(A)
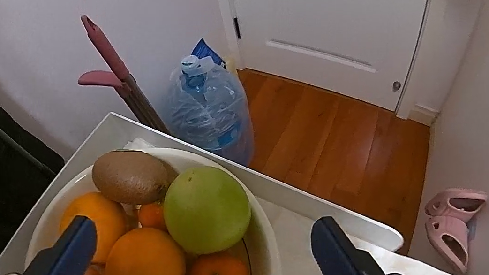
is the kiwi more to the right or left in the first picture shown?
left
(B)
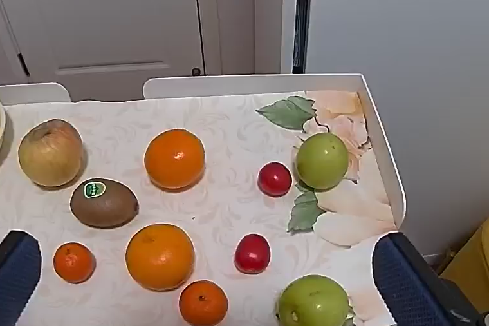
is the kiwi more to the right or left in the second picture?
left
